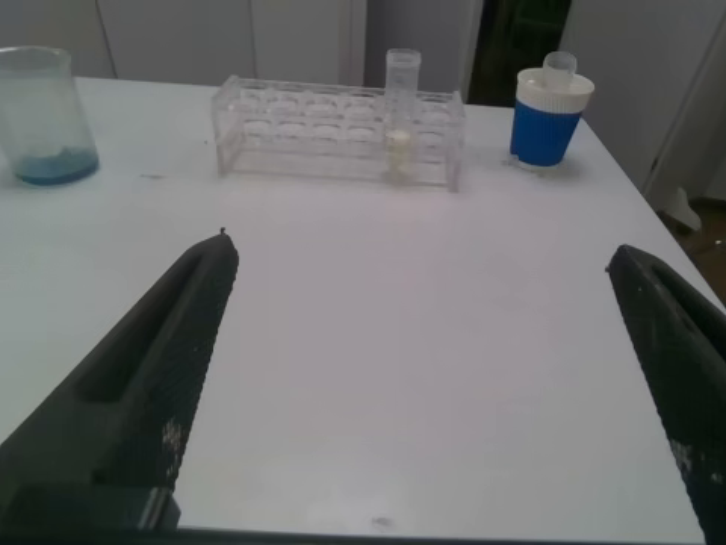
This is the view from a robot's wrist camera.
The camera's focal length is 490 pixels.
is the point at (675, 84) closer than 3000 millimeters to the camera yes
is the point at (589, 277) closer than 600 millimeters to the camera yes
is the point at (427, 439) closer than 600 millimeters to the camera yes
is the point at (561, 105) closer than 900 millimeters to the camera yes
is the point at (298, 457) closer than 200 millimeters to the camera no
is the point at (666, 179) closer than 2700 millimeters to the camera yes
